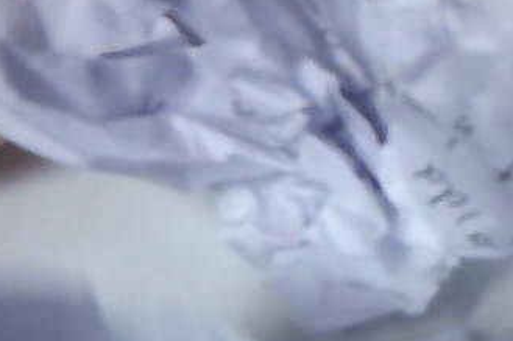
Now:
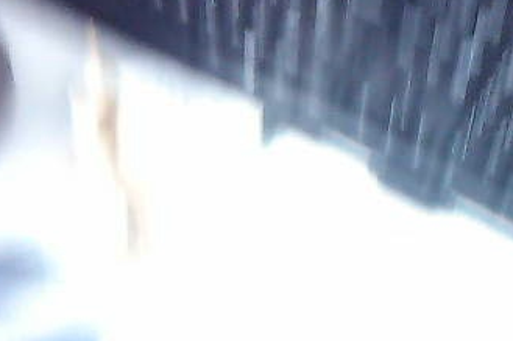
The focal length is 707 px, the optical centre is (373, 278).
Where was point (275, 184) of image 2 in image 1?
out of view
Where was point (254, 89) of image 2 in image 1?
out of view
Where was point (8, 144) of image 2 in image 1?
out of view
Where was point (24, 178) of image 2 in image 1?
out of view
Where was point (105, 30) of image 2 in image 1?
out of view
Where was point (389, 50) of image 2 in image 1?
out of view
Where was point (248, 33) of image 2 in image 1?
out of view
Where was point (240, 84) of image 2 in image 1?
out of view
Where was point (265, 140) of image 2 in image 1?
out of view
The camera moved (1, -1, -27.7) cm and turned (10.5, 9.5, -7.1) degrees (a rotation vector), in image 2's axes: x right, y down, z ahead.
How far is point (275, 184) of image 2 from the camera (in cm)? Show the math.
In image 1: out of view, so can't triangulate
Depth ~ 41.8 cm
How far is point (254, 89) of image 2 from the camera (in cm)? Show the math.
In image 1: out of view, so can't triangulate
Depth ~ 42.6 cm
